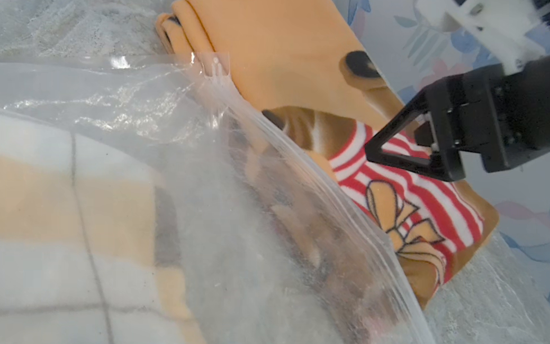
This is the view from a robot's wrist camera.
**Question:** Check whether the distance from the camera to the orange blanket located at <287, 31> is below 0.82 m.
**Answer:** yep

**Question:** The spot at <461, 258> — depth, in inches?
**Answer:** approx. 19.0 in

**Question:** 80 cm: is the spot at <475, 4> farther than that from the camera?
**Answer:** nope

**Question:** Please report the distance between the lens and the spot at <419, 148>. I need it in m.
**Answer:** approx. 0.382 m

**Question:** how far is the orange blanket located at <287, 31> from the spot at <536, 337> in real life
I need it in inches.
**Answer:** approx. 19.7 in

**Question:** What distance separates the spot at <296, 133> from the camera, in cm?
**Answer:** approx. 45.7 cm

